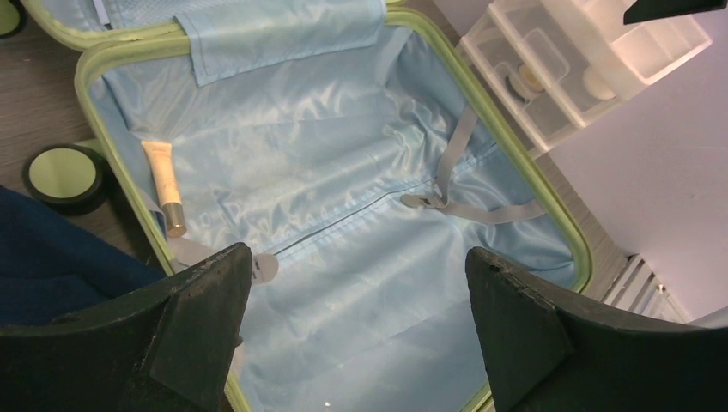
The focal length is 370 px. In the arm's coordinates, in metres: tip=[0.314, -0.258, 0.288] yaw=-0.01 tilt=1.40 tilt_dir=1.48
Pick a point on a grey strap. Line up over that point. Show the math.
Grey strap: pixel (519, 212)
Going straight down, the gripper lands at: (257, 344)
Error right in the image ≈ 0.304 m
Error up in the image ≈ 0.174 m
Image right, in the arm's axes = (cos(yaw), sin(yaw)) = (cos(-0.01), sin(-0.01)) = (1.000, -0.010)
Image up, in the arm's axes = (-sin(yaw), cos(yaw)) = (0.010, 1.000)
Move = error right · image right + error up · image up = 0.304 · (1.000, -0.010) + 0.174 · (0.010, 1.000) = (0.306, 0.171) m
Goal = tip + move = (0.314, -0.258) + (0.306, 0.171) = (0.620, -0.087) m
Distance to move = √(0.306² + 0.171²) = 0.351 m
Already lined up (within 0.02 m)? 0.351 ≥ 0.02, so no
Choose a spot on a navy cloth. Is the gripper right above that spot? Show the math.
Navy cloth: pixel (67, 272)
Going straight down, the gripper lands at: (257, 344)
Error right in the image ≈ -0.138 m
Error up in the image ≈ 0.023 m
Image right, in the arm's axes = (cos(yaw), sin(yaw)) = (cos(-0.01), sin(-0.01)) = (1.000, -0.010)
Image up, in the arm's axes = (-sin(yaw), cos(yaw)) = (0.010, 1.000)
Move = error right · image right + error up · image up = -0.138 · (1.000, -0.010) + 0.023 · (0.010, 1.000) = (-0.138, 0.024) m
Goal = tip + move = (0.314, -0.258) + (-0.138, 0.024) = (0.176, -0.234) m
Distance to move = √((-0.138)² + 0.024²) = 0.140 m
Lined up (within 0.02 m)? 0.140 ≥ 0.02, so no
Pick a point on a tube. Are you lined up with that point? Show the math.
Tube: pixel (158, 149)
Going straight down, the gripper lands at: (257, 344)
Error right in the image ≈ -0.129 m
Error up in the image ≈ 0.187 m
Image right, in the arm's axes = (cos(yaw), sin(yaw)) = (cos(-0.01), sin(-0.01)) = (1.000, -0.010)
Image up, in the arm's axes = (-sin(yaw), cos(yaw)) = (0.010, 1.000)
Move = error right · image right + error up · image up = -0.129 · (1.000, -0.010) + 0.187 · (0.010, 1.000) = (-0.127, 0.188) m
Goal = tip + move = (0.314, -0.258) + (-0.127, 0.188) = (0.187, -0.070) m
Distance to move = √((-0.127)² + 0.188²) = 0.227 m
Lined up (within 0.02 m)? 0.227 ≥ 0.02, so no
